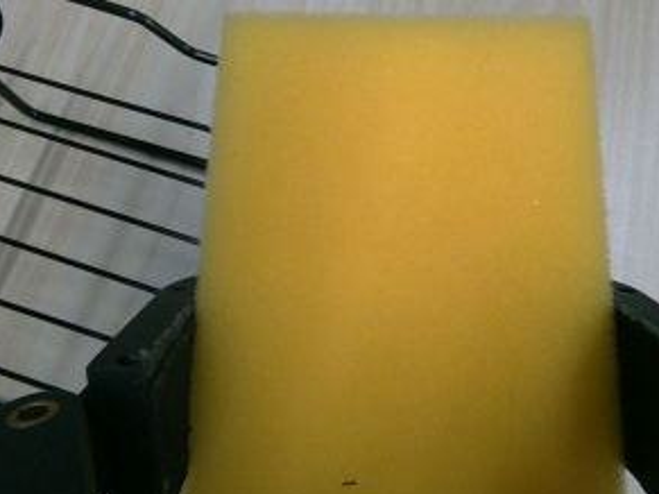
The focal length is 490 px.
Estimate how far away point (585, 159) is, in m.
0.084
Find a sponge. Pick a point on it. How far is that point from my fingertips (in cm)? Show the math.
Where the fingertips would meet: pixel (393, 304), depth ≈ 11.4 cm
Sponge: pixel (404, 146), depth ≈ 8.2 cm
Ahead = object depth − fingertip depth = 8.2 − 11.4 = -3.2 cm
Right of the fingertips ≈ -0.1 cm
Down from the fingertips ≈ -2.9 cm
Straight-line distance = √(ahead² + right² + down²) = √((-3.2)² + (-0.1)² + (-2.9)²) = 4.3 cm
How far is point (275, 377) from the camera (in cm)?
7.7
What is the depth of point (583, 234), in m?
0.082
